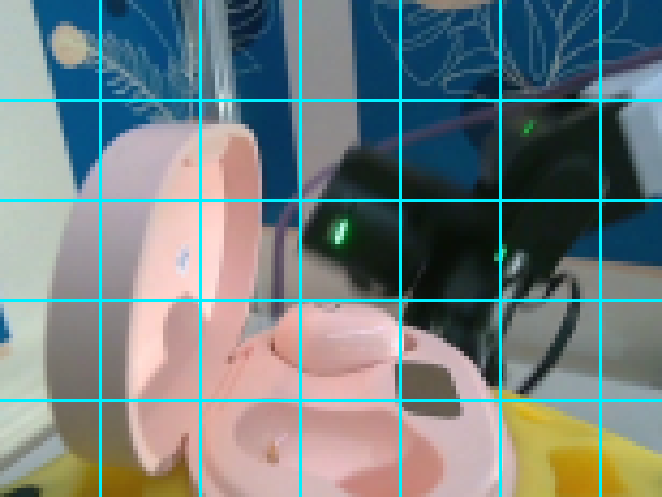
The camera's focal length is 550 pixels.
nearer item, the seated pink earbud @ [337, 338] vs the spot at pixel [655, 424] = the seated pink earbud @ [337, 338]
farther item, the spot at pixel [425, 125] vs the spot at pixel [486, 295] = the spot at pixel [425, 125]
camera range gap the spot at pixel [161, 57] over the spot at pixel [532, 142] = 516 mm
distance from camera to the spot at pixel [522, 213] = 255 mm
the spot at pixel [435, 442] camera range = 67 mm
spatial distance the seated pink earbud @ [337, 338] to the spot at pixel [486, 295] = 216 mm
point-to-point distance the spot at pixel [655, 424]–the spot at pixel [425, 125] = 449 mm
